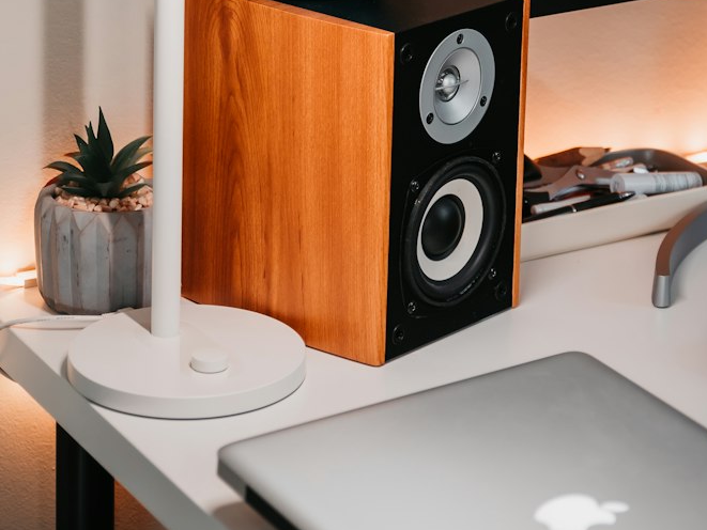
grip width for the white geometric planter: 0.09 m
